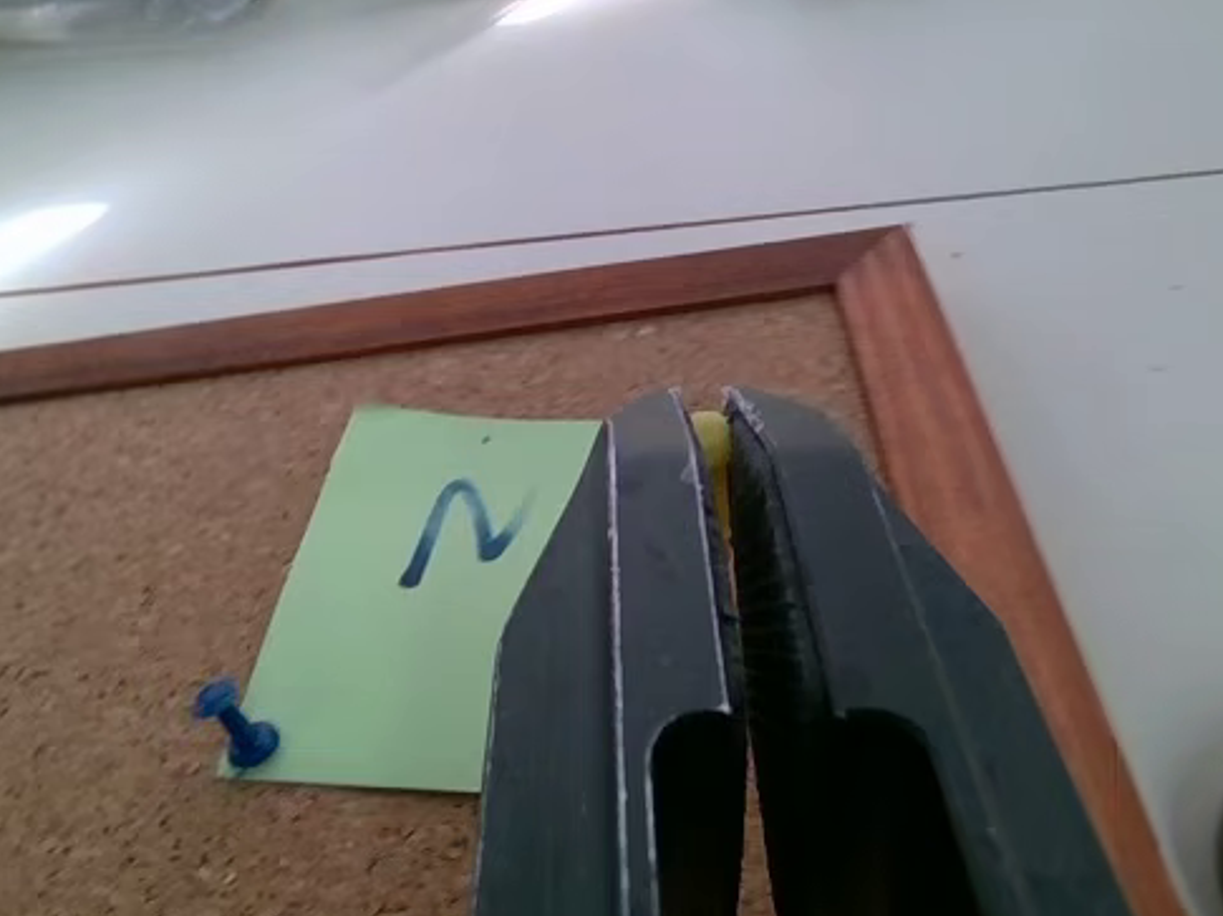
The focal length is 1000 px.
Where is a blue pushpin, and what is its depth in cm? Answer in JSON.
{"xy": [253, 738], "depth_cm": 14.4}
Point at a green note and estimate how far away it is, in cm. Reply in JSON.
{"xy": [376, 662], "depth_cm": 15.4}
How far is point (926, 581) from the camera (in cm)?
6.8
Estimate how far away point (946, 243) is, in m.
0.229
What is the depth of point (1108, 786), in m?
0.115
